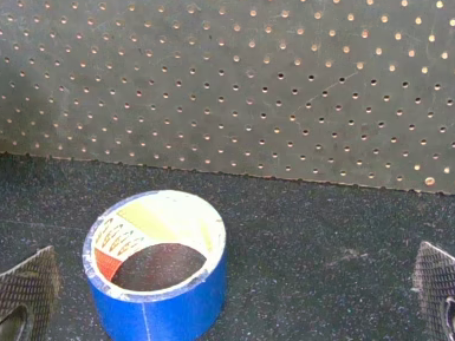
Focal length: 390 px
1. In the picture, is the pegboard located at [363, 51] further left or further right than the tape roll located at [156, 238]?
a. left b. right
b
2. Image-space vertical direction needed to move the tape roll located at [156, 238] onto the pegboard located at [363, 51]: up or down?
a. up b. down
a
